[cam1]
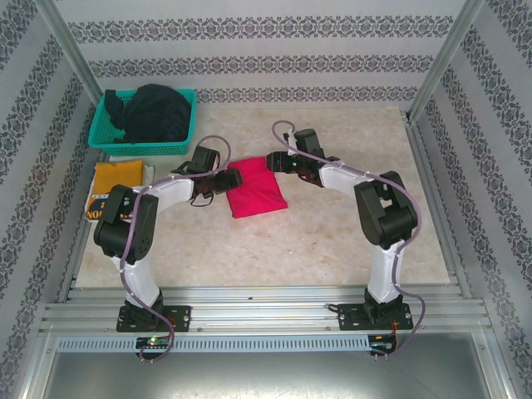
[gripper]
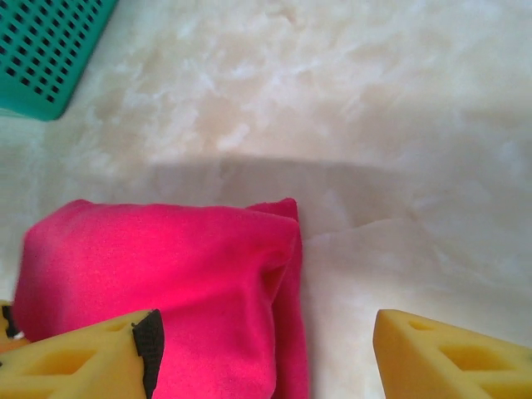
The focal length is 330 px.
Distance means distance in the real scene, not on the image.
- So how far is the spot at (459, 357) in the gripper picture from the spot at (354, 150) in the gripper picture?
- 0.133 m
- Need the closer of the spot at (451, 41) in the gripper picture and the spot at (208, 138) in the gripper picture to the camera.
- The spot at (451, 41) in the gripper picture
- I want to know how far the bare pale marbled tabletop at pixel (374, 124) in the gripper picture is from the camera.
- 0.187 m
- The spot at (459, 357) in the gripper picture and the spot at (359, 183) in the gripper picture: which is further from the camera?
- The spot at (359, 183) in the gripper picture
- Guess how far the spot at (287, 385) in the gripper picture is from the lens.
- 0.151 m
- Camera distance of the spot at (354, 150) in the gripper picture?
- 0.187 m
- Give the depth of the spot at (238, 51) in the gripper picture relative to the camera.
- 0.255 m
